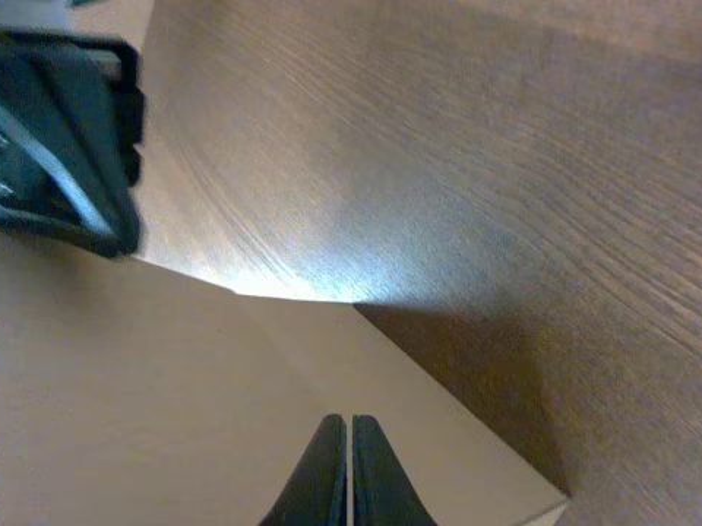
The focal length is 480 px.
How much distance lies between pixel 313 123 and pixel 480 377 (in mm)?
269

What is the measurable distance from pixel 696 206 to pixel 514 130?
104mm

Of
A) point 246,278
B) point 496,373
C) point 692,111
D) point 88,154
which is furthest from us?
point 246,278

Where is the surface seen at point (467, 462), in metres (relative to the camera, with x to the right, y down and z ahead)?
(0.054, 0.092, 0.218)

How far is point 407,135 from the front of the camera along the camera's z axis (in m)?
0.337

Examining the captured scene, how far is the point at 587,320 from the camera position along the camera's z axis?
0.233 m

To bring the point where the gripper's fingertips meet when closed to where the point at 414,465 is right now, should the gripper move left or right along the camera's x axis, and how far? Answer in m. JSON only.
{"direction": "right", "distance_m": 0.026}

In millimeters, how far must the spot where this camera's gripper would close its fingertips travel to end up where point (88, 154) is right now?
144

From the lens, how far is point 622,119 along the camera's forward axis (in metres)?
0.230

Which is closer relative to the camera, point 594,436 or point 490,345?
point 594,436

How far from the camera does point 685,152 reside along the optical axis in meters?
0.209

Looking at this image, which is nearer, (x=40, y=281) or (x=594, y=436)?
(x=40, y=281)

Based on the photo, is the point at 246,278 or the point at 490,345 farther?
the point at 246,278

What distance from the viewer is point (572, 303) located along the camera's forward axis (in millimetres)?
239

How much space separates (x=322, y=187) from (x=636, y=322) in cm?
26.1

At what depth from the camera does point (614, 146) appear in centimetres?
23.1

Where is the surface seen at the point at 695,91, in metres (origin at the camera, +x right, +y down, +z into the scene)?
(0.153, -0.076, 0.208)

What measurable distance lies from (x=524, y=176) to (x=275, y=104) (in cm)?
29.7

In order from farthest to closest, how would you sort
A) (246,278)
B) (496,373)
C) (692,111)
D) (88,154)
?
(246,278), (496,373), (692,111), (88,154)

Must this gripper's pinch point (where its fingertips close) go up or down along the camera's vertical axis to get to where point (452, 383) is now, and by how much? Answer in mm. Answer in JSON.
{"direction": "down", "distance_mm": 39}

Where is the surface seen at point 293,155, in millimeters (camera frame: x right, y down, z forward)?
(-54, -101, 446)

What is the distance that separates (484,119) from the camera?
0.953 feet

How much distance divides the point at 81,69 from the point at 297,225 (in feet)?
0.827

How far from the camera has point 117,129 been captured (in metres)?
0.230

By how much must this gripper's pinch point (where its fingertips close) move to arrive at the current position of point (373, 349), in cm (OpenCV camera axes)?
(1.4, 2.0, 20.3)

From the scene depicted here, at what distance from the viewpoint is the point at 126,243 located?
0.166 m

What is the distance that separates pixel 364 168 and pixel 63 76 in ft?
0.731
